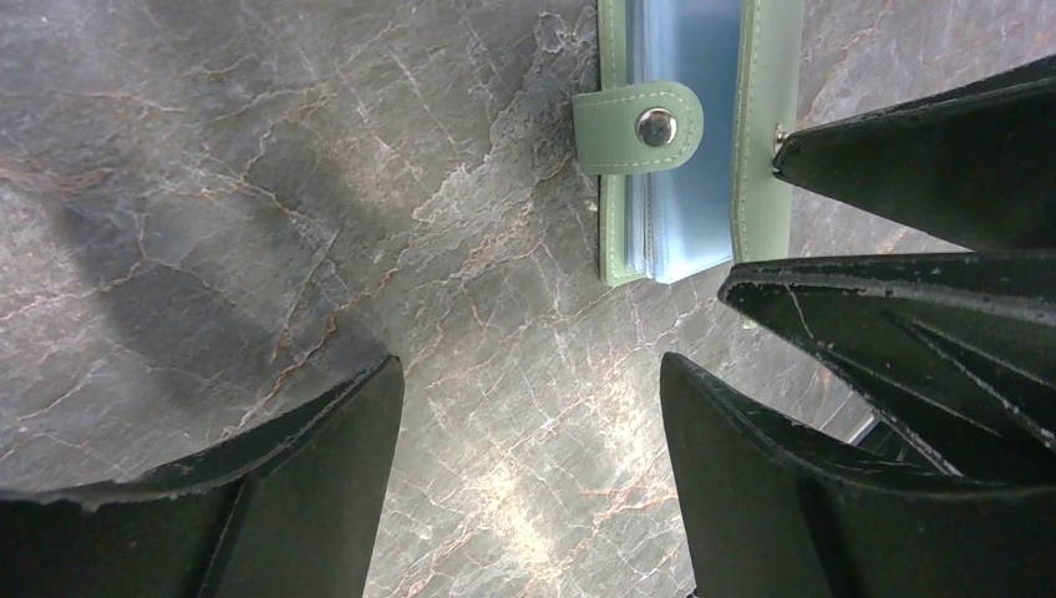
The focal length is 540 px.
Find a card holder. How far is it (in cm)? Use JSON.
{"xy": [676, 150], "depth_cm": 13.1}
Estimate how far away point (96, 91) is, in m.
0.102
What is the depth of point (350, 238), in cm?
13.6
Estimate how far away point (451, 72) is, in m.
0.139
